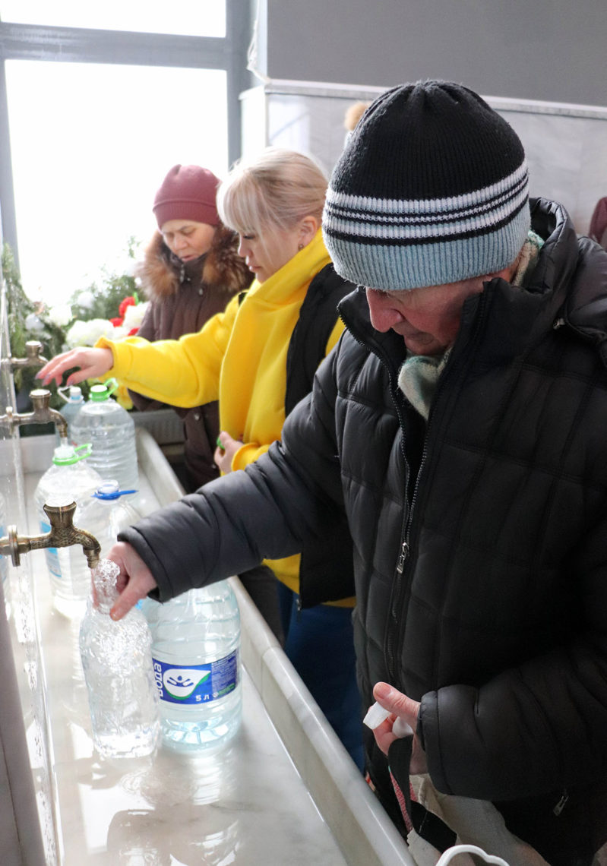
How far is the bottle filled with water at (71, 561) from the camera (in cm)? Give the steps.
Opposite edges: (85, 445), (65, 616)
Physical span ≈ 33.8 cm
Span in pixels = √((85 − 65)² + (616 − 445)²) = 172 px
Focal length ≈ 740 px
Depth = focal length × physical span / span in pixels = 740 × 33.8 / 172 = 145.4 cm
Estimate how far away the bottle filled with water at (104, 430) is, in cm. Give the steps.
Opposite edges: (76, 415), (137, 489)
Physical span ≈ 28.2 cm
Span in pixels = √((137 − 76)² + (489 − 415)²) = 96 px
Depth = focal length × physical span / span in pixels = 740 × 28.2 / 96 = 217.4 cm
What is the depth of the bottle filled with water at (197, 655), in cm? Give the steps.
Opposite edges: (188, 592), (212, 747)
Physical span ≈ 23.3 cm
Span in pixels = √((212 − 188)² + (747 − 592)²) = 157 px
Depth = focal length × physical span / span in pixels = 740 × 23.3 / 157 = 109.8 cm
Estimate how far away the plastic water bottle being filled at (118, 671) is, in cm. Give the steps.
Opposite edges: (104, 560), (129, 757)
Physical span ≈ 31.1 cm
Span in pixels = √((129 − 104)² + (757 − 560)²) = 199 px
Depth = focal length × physical span / span in pixels = 740 × 31.1 / 199 = 115.6 cm
